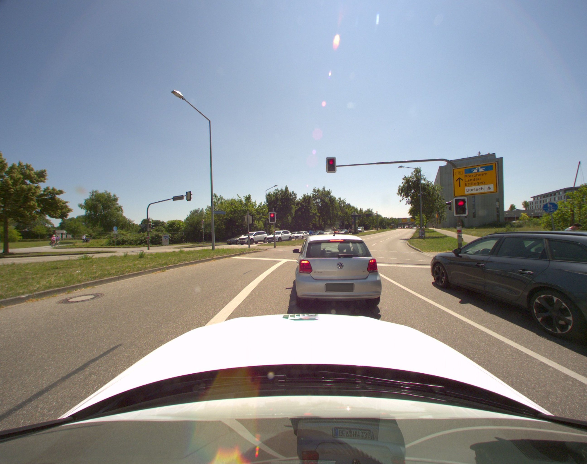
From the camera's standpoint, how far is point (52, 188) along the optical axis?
80.2ft

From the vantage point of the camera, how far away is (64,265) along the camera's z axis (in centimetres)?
949

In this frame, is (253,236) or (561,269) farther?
(253,236)

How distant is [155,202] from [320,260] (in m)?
26.7

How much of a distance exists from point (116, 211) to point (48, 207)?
29285mm

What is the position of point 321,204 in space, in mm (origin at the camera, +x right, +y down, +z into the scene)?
(6520, -7065, 59701)

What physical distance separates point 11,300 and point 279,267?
23.4ft

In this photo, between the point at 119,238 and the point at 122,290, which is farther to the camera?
the point at 119,238

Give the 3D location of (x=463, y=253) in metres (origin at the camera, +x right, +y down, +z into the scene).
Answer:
(3.71, 0.50, 4.91)

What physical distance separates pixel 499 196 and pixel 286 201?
75.2 meters

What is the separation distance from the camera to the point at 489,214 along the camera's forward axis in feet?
247

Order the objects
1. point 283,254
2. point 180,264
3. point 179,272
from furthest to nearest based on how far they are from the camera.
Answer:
point 283,254 → point 180,264 → point 179,272

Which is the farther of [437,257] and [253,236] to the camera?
[253,236]

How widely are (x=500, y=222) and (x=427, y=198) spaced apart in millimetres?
60980

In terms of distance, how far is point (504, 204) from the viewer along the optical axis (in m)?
73.4

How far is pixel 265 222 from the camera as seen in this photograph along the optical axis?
45.3 metres

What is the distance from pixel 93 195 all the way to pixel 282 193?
1615 inches

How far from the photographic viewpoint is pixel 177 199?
2366cm

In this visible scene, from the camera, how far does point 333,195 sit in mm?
60970

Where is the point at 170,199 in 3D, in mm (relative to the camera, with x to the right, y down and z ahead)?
(-13833, -3319, 23828)

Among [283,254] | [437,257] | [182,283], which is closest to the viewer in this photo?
[437,257]

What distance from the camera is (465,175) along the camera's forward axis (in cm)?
1125

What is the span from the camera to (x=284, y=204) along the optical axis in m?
44.8
